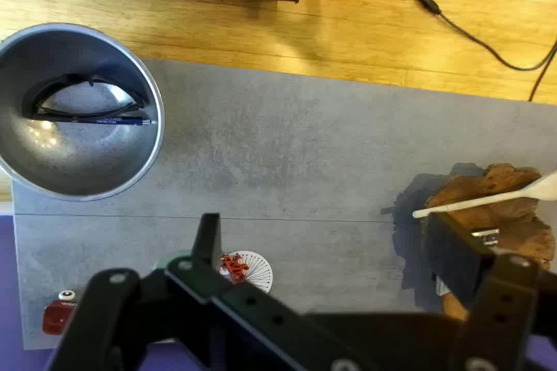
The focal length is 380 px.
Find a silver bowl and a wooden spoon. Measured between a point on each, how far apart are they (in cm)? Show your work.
Silver bowl: at (83, 172), depth ≈ 49.4 cm
Wooden spoon: at (511, 197), depth ≈ 61.2 cm
Gap across the image ≈ 64.1 cm
Depth gap = 61.2 − 49.4 = 11.8 cm
Distance = √(gap across the image² + depth gap²) = √(64.1² + 11.8²) = 65.2 cm
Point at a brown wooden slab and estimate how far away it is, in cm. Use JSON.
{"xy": [526, 226], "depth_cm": 68.4}
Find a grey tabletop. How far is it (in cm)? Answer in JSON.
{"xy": [300, 123], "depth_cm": 56.3}
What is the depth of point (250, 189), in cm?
57.7
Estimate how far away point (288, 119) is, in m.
0.557
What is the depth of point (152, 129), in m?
0.491
